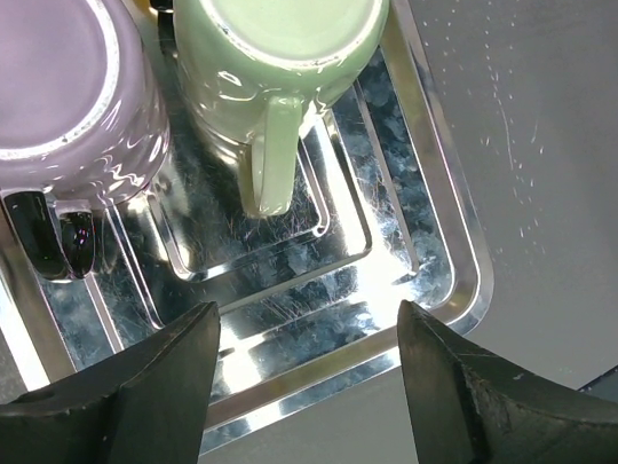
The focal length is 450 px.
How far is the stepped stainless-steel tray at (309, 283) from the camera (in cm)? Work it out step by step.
Physical size: about 26.0 cm
Opposite edges: (4, 332), (450, 139)
Apparent size = sqrt((450 - 4)^2 + (332 - 139)^2) = 486 px
Depth = focal length * physical size / apparent size = 450 * 26.0 / 486 = 24.1 cm
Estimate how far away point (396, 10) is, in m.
0.254
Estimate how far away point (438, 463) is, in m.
0.102
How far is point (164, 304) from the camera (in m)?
0.238
